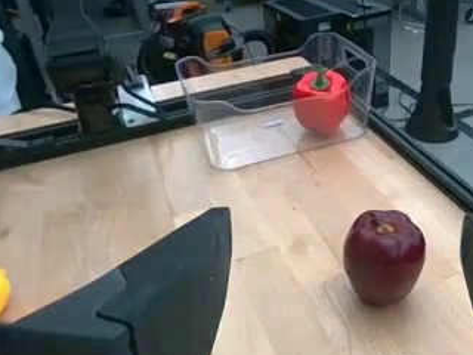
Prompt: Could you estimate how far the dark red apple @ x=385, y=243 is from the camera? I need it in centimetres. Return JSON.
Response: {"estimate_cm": 39}

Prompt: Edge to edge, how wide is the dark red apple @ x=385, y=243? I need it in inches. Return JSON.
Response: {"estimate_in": 3}

